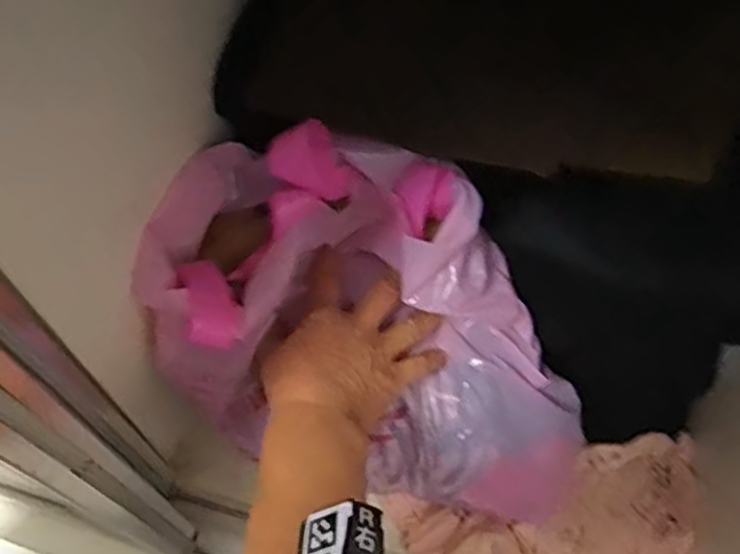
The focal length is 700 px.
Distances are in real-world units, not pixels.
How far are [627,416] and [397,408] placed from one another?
0.22 metres

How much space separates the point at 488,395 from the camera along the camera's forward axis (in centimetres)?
50.4

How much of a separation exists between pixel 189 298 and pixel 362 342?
0.11 metres

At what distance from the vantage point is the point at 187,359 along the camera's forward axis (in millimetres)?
466

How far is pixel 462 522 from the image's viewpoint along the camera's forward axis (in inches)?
22.43

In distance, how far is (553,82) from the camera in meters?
0.60

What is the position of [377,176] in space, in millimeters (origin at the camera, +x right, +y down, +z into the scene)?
(4, -67, 472)

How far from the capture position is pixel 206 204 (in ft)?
1.58

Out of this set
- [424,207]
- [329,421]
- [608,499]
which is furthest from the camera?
[608,499]

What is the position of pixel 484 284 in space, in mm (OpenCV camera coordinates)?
(72, 4, 465)

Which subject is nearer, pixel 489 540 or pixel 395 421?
pixel 395 421

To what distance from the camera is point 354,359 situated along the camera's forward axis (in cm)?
43.3

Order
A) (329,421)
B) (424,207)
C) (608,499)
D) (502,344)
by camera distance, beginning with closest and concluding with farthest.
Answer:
1. (329,421)
2. (424,207)
3. (502,344)
4. (608,499)

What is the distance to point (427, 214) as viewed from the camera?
463mm

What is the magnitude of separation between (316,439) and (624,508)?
318 mm

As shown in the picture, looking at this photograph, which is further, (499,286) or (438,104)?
(438,104)

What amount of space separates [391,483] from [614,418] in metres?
0.20

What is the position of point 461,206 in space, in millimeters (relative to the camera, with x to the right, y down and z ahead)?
(55, -44, 443)

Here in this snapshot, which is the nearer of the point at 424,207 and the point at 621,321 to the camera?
the point at 424,207

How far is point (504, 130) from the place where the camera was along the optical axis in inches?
24.33

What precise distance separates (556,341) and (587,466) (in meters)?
0.13

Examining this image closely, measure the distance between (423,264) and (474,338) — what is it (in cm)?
10.4

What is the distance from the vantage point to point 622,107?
1.961 ft
